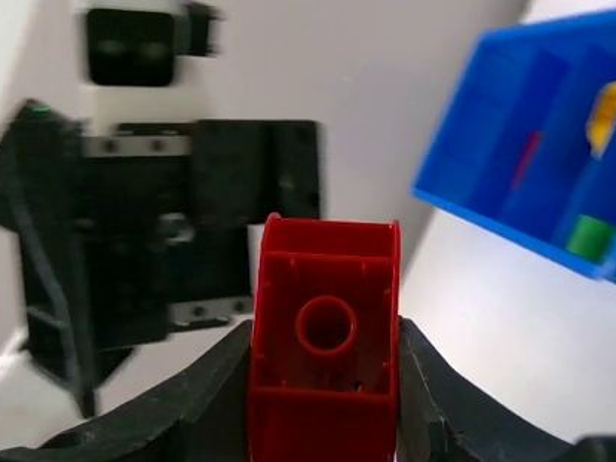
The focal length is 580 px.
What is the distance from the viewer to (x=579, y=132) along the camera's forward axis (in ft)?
1.689

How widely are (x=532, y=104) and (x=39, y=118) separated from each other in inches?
19.32

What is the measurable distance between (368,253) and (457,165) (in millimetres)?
569

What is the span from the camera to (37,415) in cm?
39.6

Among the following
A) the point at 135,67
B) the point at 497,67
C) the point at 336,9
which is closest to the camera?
the point at 135,67

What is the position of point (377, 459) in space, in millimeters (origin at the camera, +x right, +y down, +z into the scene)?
(15, 48, 120)

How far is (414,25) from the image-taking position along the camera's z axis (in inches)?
30.81

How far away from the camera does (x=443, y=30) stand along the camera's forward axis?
2.592ft

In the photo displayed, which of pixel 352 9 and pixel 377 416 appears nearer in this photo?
pixel 377 416

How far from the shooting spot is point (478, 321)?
1.986 feet

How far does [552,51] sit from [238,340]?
1.810 ft

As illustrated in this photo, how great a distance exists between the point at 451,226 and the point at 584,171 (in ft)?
0.752

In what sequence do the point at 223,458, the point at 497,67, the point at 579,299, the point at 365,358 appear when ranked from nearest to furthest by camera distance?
the point at 223,458, the point at 365,358, the point at 579,299, the point at 497,67

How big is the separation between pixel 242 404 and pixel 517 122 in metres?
0.545

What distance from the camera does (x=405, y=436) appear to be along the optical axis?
10.4cm

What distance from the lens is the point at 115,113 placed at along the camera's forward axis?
27.3 cm

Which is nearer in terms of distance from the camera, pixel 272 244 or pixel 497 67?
pixel 272 244

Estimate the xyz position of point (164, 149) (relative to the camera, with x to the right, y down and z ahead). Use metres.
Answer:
(-0.066, -0.037, 0.275)

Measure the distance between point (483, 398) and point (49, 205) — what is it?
7.53 inches

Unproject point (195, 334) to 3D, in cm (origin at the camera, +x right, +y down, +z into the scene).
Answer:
(-15.3, 14.3, 80.4)

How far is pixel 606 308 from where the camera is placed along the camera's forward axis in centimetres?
45.0

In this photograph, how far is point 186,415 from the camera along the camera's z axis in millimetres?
85
